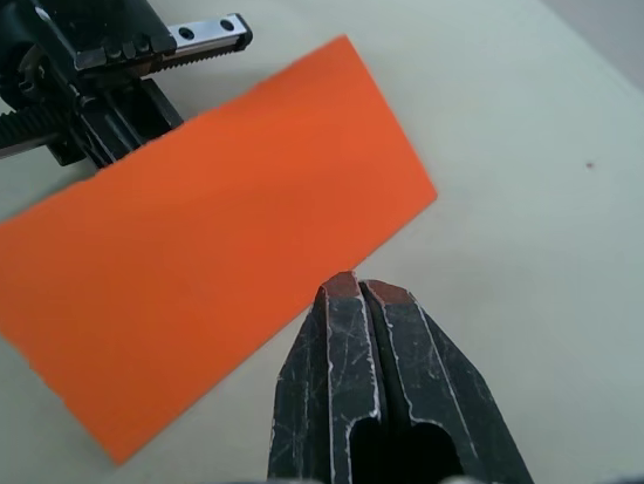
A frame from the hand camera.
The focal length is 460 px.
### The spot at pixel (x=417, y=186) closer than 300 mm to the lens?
Yes.

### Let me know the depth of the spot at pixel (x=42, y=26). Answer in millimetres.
It's about 125 mm away.

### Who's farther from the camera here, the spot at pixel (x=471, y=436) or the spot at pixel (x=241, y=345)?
The spot at pixel (x=241, y=345), it's more distant.

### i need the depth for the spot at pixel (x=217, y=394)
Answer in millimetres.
That's 132 mm.

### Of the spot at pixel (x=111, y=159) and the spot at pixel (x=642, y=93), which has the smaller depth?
The spot at pixel (x=111, y=159) is in front.

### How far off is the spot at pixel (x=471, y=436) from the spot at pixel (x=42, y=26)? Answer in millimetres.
Approximately 145 mm.

